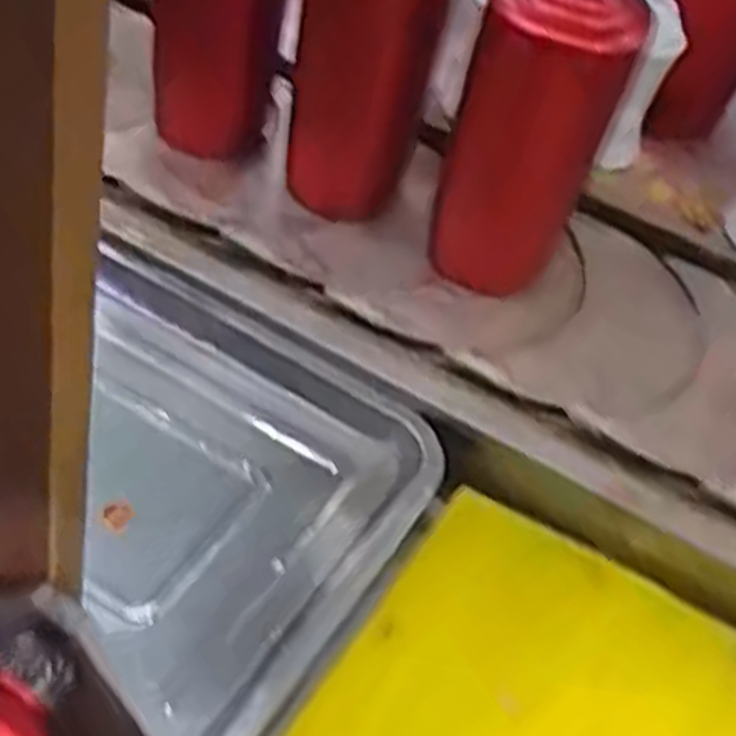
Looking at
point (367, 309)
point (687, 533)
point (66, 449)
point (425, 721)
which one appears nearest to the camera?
point (66, 449)

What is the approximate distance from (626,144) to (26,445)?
552 millimetres

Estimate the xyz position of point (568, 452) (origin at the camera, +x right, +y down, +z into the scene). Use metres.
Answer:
(0.107, 0.047, 0.593)

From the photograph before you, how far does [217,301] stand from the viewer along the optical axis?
635 millimetres

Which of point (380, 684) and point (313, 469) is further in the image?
point (313, 469)

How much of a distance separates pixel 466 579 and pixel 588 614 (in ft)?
0.200

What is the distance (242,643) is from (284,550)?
0.187 feet

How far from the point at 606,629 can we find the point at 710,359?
7.90 inches

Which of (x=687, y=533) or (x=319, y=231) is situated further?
(x=319, y=231)

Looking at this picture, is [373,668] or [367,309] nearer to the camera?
[373,668]

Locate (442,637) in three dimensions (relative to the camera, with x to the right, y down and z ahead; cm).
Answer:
(3.4, 12.7, 50.5)

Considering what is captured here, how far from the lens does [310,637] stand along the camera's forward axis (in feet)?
1.587

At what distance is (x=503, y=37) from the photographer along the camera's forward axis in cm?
58.5

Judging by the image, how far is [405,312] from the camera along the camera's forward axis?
646 mm

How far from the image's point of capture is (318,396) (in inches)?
23.63

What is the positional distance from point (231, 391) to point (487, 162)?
192 mm

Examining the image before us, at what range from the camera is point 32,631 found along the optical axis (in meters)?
0.332

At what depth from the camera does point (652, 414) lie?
61.6cm

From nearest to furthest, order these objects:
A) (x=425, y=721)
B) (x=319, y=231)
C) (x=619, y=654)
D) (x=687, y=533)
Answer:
(x=425, y=721), (x=619, y=654), (x=687, y=533), (x=319, y=231)

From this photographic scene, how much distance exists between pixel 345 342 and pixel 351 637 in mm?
193

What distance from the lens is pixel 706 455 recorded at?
0.606m

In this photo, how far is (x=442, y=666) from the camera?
49.4 cm

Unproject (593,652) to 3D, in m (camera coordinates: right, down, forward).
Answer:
(0.106, 0.136, 0.517)
